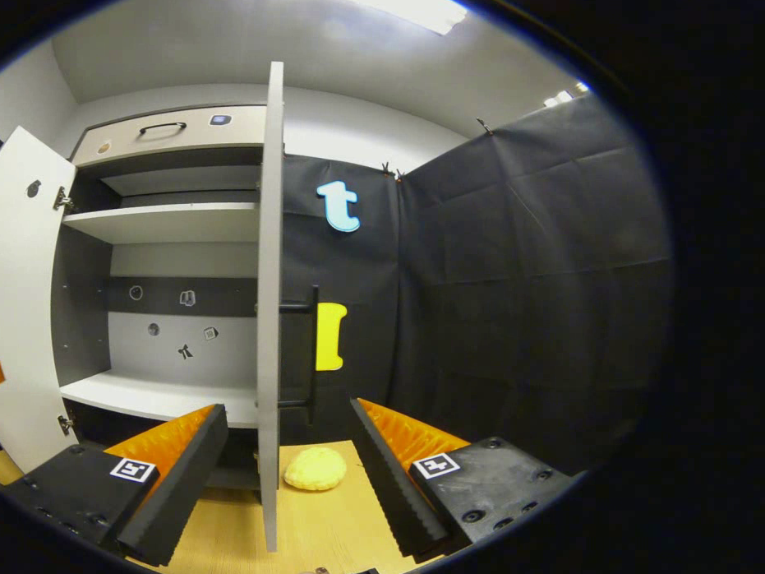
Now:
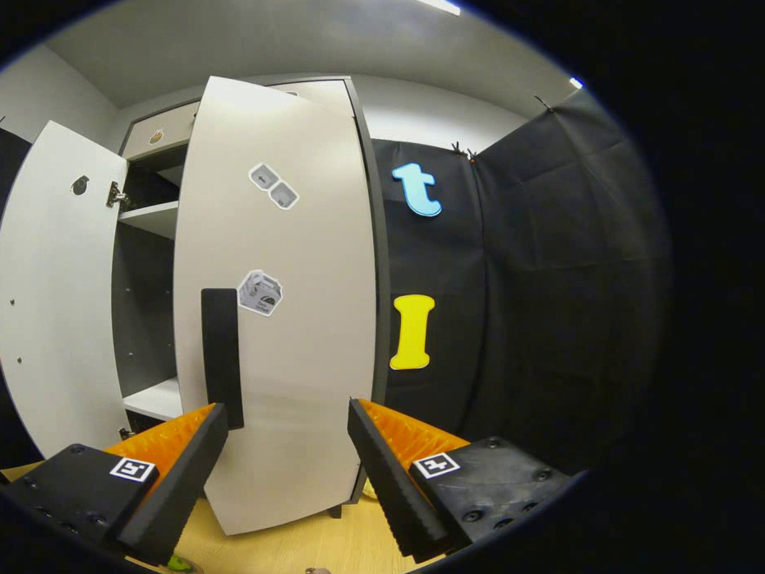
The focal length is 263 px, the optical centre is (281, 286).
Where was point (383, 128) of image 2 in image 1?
[317, 145]
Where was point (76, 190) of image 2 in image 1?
[30, 193]
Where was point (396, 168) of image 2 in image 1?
[321, 185]
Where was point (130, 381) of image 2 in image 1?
[65, 372]
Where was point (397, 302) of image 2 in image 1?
[318, 309]
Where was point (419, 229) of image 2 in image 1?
[336, 243]
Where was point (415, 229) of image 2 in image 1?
[332, 243]
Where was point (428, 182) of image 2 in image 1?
[350, 199]
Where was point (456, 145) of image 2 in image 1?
[385, 165]
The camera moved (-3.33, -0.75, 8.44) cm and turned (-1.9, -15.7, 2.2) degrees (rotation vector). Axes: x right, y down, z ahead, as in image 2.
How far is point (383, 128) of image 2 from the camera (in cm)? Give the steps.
Same point in image 1: (317, 145)
Lens distortion: too large to triangulate
Depth by eye ≈ 112.1 cm
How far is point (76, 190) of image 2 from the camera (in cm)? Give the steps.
Same point in image 1: (30, 193)
Lens distortion: too large to triangulate
Depth by eye ≈ 34.0 cm
